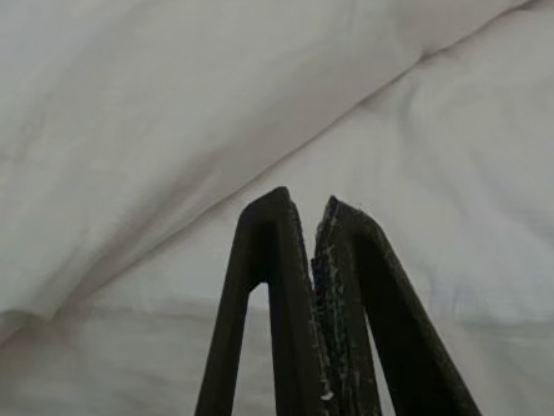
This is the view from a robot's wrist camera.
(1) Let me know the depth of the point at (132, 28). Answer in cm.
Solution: approximately 35.2 cm
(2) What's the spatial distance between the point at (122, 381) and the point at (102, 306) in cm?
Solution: approximately 3.9 cm
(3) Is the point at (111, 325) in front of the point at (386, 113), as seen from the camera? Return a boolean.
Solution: true
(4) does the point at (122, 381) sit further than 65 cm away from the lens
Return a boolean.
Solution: false
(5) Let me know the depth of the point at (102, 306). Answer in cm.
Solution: approximately 35.3 cm
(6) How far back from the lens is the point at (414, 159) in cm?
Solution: approximately 40.1 cm
